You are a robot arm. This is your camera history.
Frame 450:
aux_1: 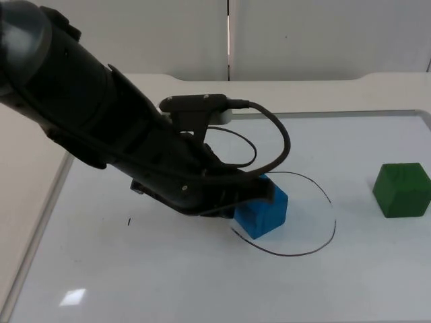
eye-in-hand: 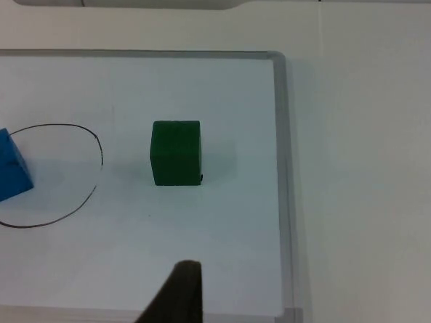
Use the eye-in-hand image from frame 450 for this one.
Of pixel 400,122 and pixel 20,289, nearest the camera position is pixel 20,289.
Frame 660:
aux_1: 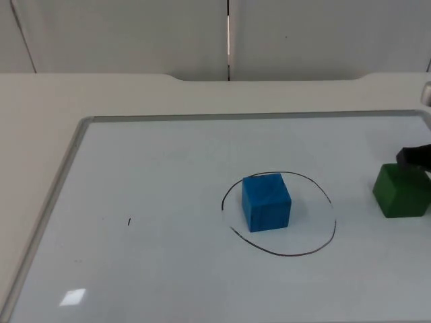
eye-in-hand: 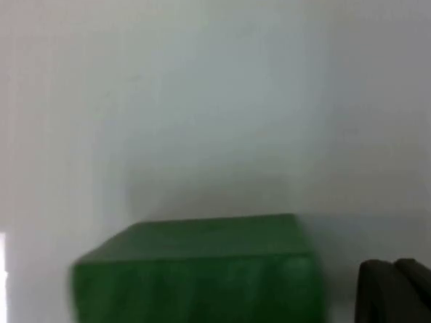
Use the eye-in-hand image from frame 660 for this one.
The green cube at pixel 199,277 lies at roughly eighty-two millimetres from the camera.
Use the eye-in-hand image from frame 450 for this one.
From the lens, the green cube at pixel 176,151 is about four hundred thirty-one millimetres away.
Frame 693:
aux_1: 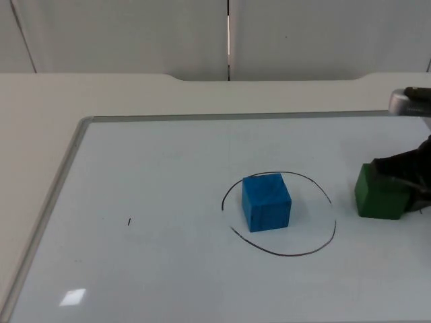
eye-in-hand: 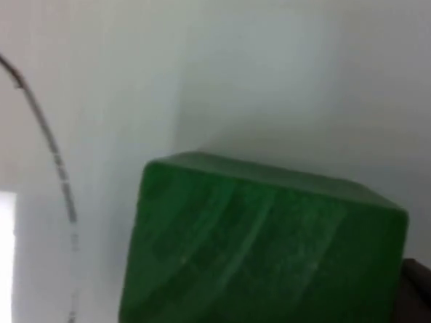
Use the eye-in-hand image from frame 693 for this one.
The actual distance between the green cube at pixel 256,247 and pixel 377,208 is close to twenty-three millimetres.
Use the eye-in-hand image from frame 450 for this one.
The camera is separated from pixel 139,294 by three hundred ninety-three millimetres.
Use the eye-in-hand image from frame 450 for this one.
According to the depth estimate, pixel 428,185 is four hundred sixty millimetres from the camera.
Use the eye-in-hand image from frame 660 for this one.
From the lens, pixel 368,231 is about one hundred twenty-eight millimetres away.
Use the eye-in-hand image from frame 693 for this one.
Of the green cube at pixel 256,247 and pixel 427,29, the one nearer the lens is the green cube at pixel 256,247.
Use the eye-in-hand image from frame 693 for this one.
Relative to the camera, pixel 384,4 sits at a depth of one hundred twenty-three millimetres.
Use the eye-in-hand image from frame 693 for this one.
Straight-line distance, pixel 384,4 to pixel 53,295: one hundred thirty-one millimetres.
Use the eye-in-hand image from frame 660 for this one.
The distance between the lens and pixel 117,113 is one hundred thirty-seven millimetres.
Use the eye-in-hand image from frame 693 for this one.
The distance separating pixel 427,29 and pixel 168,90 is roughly seventy-four millimetres.
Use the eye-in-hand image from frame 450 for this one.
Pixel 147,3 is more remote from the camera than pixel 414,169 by two hundred seventy-one millimetres.
